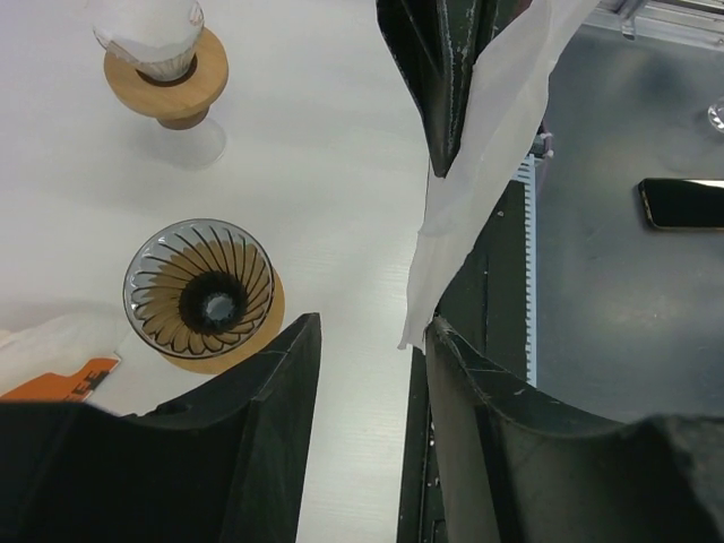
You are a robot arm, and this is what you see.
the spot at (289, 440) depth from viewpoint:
4.0 inches.
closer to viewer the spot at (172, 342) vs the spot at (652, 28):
The spot at (172, 342).
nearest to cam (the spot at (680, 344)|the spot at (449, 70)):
The spot at (449, 70).
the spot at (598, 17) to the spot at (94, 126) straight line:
31.9 inches.
